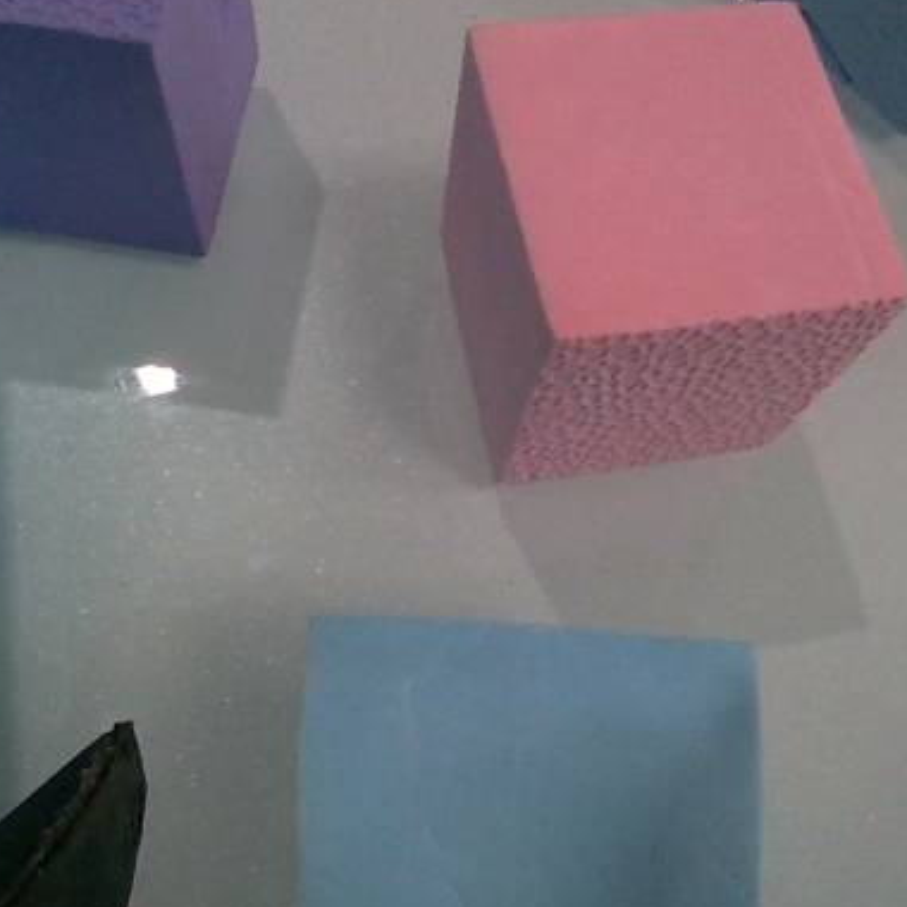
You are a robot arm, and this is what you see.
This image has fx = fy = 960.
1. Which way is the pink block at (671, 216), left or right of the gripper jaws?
I'm going with right.
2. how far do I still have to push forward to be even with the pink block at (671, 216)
About 7.0 centimeters, forward only.
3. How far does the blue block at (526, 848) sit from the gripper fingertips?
2.0 centimeters in a straight line.
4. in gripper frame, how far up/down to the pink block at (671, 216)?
Go 3.7 centimeters up.
